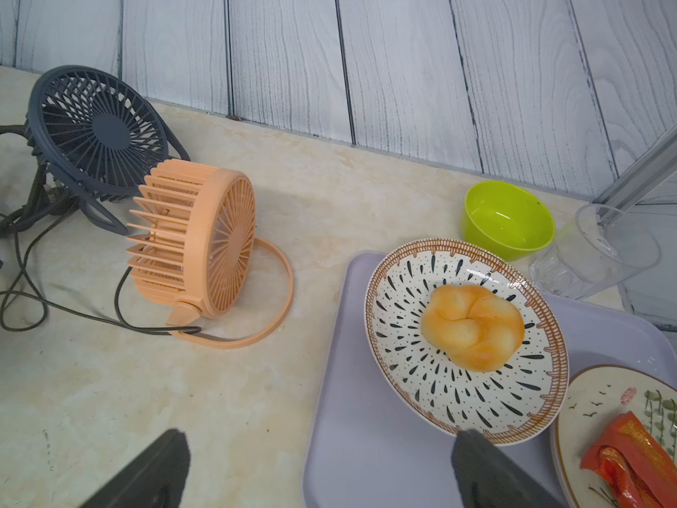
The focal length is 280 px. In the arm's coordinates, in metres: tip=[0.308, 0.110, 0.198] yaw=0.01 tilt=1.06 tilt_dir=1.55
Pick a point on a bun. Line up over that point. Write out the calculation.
Bun: pixel (471, 321)
Spot straight below the gripper: (311, 460)
Error right in the image ≈ 0.154 m
Error up in the image ≈ 0.108 m
Image right, in the arm's axes = (cos(yaw), sin(yaw)) = (cos(0.01), sin(0.01)) = (1.000, 0.010)
Image up, in the arm's axes = (-sin(yaw), cos(yaw)) = (-0.010, 1.000)
Move = error right × image right + error up × image up = 0.154 × (1.000, 0.010) + 0.108 × (-0.010, 1.000) = (0.153, 0.110) m
Goal = tip + move = (0.308, 0.110) + (0.153, 0.110) = (0.461, 0.220) m
Distance to move = √(0.153² + 0.110²) = 0.188 m
Lined up before moving (within 0.02 m)? 0.188 ≥ 0.02, so no
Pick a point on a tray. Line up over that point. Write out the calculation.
Tray: pixel (378, 456)
Spot straight below the gripper: (311, 460)
Error right in the image ≈ 0.060 m
Error up in the image ≈ 0.004 m
Image right, in the arm's axes = (cos(yaw), sin(yaw)) = (cos(0.01), sin(0.01)) = (1.000, 0.010)
Image up, in the arm's axes = (-sin(yaw), cos(yaw)) = (-0.010, 1.000)
Move = error right × image right + error up × image up = 0.060 × (1.000, 0.010) + 0.004 × (-0.010, 1.000) = (0.060, 0.005) m
Goal = tip + move = (0.308, 0.110) + (0.060, 0.005) = (0.368, 0.115) m
Distance to move = √(0.060² + 0.005²) = 0.060 m
Lined up before moving (within 0.02 m)? 0.060 ≥ 0.02, so no
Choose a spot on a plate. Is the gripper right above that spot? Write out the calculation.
Plate: pixel (508, 403)
Spot straight below the gripper: (311, 460)
Error right in the image ≈ 0.183 m
Error up in the image ≈ 0.044 m
Image right, in the arm's axes = (cos(yaw), sin(yaw)) = (cos(0.01), sin(0.01)) = (1.000, 0.010)
Image up, in the arm's axes = (-sin(yaw), cos(yaw)) = (-0.010, 1.000)
Move = error right × image right + error up × image up = 0.183 × (1.000, 0.010) + 0.044 × (-0.010, 1.000) = (0.183, 0.046) m
Goal = tip + move = (0.308, 0.110) + (0.183, 0.046) = (0.491, 0.156) m
Distance to move = √(0.183² + 0.046²) = 0.189 m
Lined up (within 0.02 m)? 0.189 ≥ 0.02, so no
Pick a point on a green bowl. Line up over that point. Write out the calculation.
Green bowl: pixel (508, 223)
Spot straight below the gripper: (311, 460)
Error right in the image ≈ 0.266 m
Error up in the image ≈ 0.263 m
Image right, in the arm's axes = (cos(yaw), sin(yaw)) = (cos(0.01), sin(0.01)) = (1.000, 0.010)
Image up, in the arm's axes = (-sin(yaw), cos(yaw)) = (-0.010, 1.000)
Move = error right × image right + error up × image up = 0.266 × (1.000, 0.010) + 0.263 × (-0.010, 1.000) = (0.263, 0.266) m
Goal = tip + move = (0.308, 0.110) + (0.263, 0.266) = (0.571, 0.376) m
Distance to move = √(0.263² + 0.266²) = 0.374 m
Lined up before moving (within 0.02 m)? 0.374 ≥ 0.02, so no
